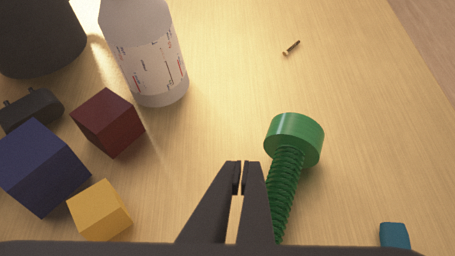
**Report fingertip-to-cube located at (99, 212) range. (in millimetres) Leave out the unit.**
117

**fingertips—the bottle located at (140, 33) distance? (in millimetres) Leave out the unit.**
139

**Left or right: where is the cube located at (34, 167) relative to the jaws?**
left

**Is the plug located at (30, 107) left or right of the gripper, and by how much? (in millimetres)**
169 left

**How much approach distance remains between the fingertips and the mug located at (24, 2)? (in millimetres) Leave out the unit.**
158

